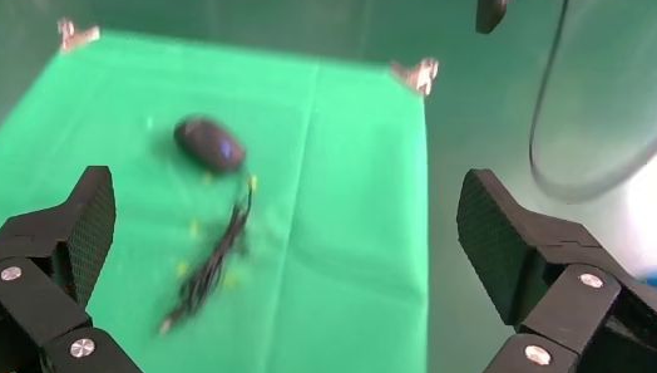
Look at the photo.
Query: Locate a mouse and estimate the distance from the camera (cm).
Result: (208, 145), 63.0 cm
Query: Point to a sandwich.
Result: sandwich not found
Query: Camera distance of the spot at pixel (161, 88)? Answer in cm.
Result: about 71.5 cm
Query: Who is nearer to the camera, the spot at pixel (304, 259) or the spot at pixel (80, 276)?
Result: the spot at pixel (80, 276)
